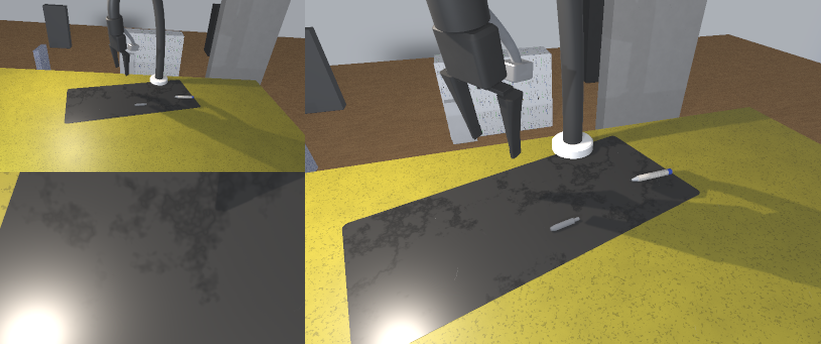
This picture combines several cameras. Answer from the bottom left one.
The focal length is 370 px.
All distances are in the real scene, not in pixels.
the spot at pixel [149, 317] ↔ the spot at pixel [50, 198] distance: 8.7 centimeters
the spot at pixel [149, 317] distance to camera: 21.3 centimeters
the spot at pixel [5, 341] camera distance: 21.8 centimeters
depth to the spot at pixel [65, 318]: 21.5 centimeters
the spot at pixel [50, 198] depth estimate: 20.8 centimeters
